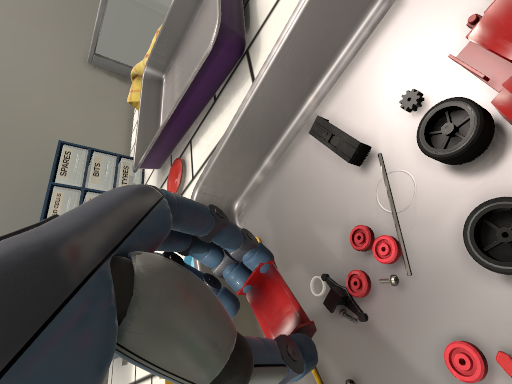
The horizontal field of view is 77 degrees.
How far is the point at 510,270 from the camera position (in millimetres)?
99

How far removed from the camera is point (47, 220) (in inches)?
3.34

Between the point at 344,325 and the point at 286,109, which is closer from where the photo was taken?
the point at 344,325

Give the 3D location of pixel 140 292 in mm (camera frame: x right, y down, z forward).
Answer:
(-26, 23, 73)

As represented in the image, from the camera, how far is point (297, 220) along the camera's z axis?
0.206 metres

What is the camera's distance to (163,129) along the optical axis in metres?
0.414

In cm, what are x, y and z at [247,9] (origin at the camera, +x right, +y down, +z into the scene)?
(-0.9, -19.5, 34.2)

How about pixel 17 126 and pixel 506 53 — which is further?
pixel 17 126

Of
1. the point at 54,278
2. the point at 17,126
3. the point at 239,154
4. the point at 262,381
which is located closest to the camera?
the point at 54,278

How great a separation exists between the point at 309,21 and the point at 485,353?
0.578 feet

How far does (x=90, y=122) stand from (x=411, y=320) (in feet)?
2.849

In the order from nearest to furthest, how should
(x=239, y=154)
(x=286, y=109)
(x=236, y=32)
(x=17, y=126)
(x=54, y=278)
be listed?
(x=54, y=278) → (x=286, y=109) → (x=239, y=154) → (x=236, y=32) → (x=17, y=126)

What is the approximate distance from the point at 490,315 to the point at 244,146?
0.566 ft

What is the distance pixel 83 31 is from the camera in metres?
0.941

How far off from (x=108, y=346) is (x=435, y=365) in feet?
0.390

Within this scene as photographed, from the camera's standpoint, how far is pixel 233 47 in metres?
0.316

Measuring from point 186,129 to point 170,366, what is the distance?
0.378 metres

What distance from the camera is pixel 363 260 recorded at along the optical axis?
0.518 feet

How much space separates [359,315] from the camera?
5.93 inches

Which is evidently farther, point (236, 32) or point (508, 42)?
point (236, 32)

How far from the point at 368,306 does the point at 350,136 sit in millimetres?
85

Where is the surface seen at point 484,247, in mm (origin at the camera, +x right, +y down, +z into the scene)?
(79, 19, 110)

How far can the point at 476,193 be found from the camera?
0.121 m
